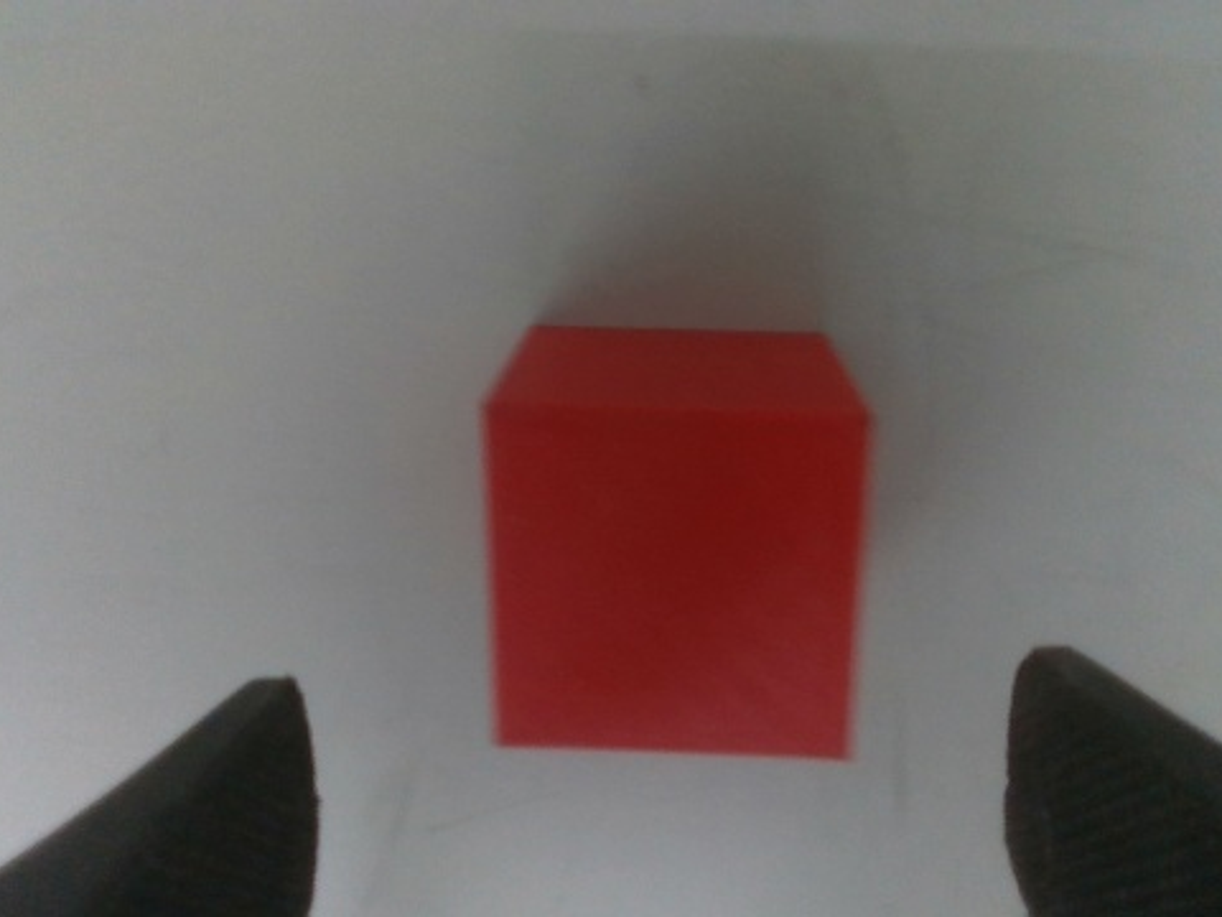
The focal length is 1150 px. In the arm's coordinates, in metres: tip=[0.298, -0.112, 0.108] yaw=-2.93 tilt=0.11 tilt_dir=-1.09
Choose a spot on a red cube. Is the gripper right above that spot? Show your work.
Red cube: pixel (678, 541)
Where the gripper would land: (680, 633)
Gap right in the image: about 0.001 m
Gap up in the image: about 0.012 m
Image right, in the arm's axes = (cos(yaw), sin(yaw)) = (cos(-2.93), sin(-2.93)) = (-0.978, -0.210)
Image up, in the arm's axes = (-sin(yaw), cos(yaw)) = (0.210, -0.978)
Move = gap right * image right + gap up * image up = 0.001 * (-0.978, -0.210) + 0.012 * (0.210, -0.978) = (0.002, -0.012) m
New position = tip + move = (0.298, -0.112) + (0.002, -0.012) = (0.300, -0.124) m
Distance to move = sqrt(0.002^2 + (-0.012)^2) = 0.012 m
Lined up (within 0.02 m)? 0.012 < 0.02, so yes
